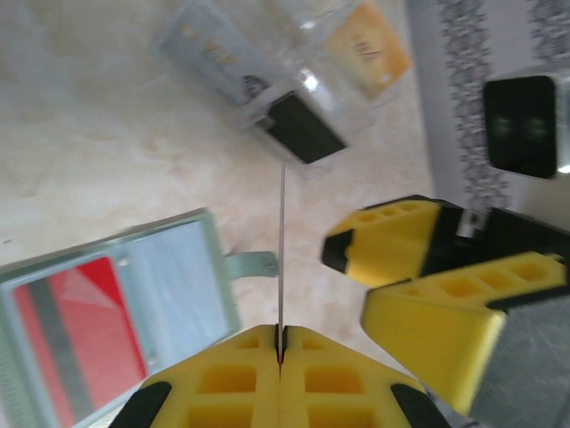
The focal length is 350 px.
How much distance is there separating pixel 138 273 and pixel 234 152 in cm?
13.6

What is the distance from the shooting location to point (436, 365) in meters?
0.11

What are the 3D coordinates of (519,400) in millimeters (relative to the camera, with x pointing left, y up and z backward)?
(-71, -56, -106)

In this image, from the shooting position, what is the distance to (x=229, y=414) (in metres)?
0.06

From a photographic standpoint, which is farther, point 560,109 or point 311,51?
point 311,51

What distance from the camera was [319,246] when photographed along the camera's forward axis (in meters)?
0.40

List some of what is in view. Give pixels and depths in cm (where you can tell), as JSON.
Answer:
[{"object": "yellow-orange card", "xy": [368, 48], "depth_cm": 32.1}, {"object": "clear plastic tray", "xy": [266, 110]}, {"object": "pale card", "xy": [212, 52], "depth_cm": 27.2}]

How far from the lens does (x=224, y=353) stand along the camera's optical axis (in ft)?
0.24

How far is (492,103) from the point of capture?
0.524ft

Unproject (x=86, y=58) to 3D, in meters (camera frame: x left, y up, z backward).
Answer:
(0.132, 0.103, -0.231)

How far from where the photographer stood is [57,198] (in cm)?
21.2

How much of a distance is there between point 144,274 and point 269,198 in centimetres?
14.4

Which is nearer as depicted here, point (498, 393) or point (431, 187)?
point (498, 393)

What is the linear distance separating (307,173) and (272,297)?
0.14 meters

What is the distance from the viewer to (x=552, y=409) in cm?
10.9

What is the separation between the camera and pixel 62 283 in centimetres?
19.9

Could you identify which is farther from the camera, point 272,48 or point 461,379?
point 272,48

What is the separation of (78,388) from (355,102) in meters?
0.32
